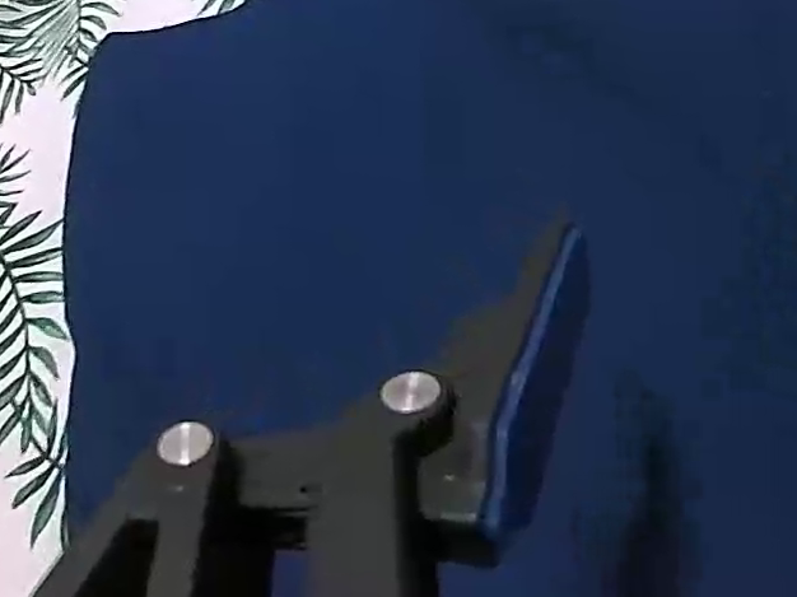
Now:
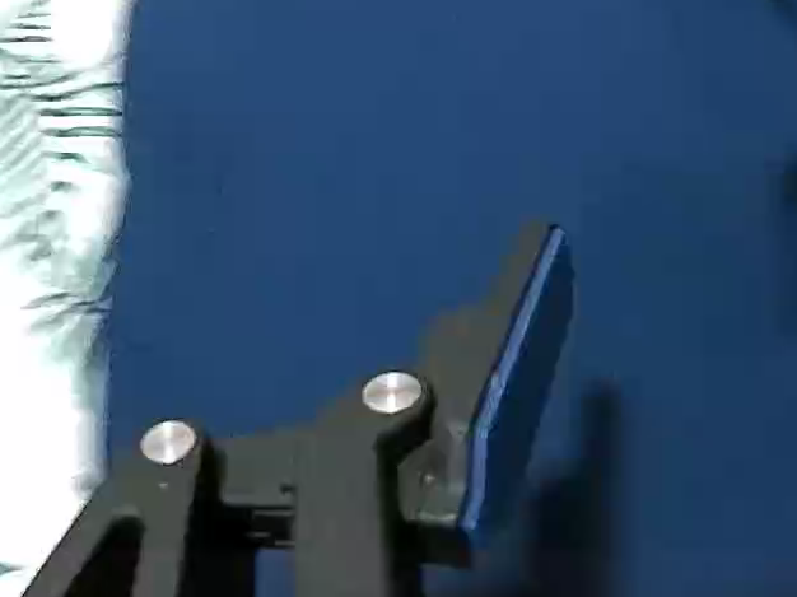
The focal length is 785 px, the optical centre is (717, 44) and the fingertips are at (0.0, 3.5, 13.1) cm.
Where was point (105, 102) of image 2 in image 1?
[60, 266]
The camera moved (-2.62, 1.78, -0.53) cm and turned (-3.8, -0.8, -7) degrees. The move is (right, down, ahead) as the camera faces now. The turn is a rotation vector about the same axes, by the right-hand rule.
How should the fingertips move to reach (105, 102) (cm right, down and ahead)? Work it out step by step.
Same point in image 1: (60, 266)
Lens distortion: too large to triangulate
Estimated depth ≈ 22.4 cm
Right of the camera ≈ -22.6 cm
Down from the camera ≈ 2.1 cm
Offset = (right, down, depth) - fingertips = (-22.6, 2.1, 22.4) - (0.0, 3.5, 13.1) = (-22.6, -1.4, 9.3) cm
Would the fingertips close on that exact spot? no
